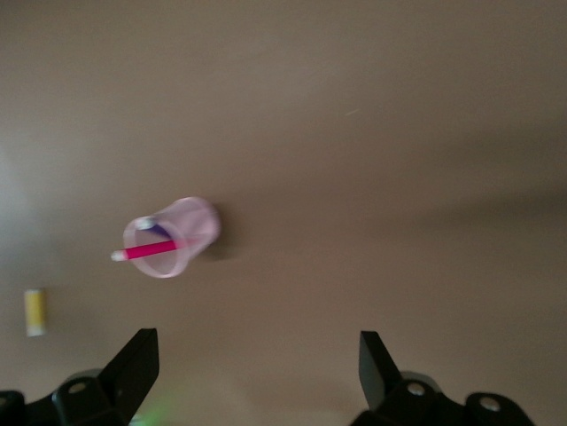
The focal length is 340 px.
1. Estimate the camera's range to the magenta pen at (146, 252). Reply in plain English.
0.46 m or so.
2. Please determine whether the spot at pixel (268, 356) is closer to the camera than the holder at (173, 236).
Nope.
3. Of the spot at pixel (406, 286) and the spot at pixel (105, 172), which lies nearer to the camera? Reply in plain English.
The spot at pixel (406, 286) is closest.
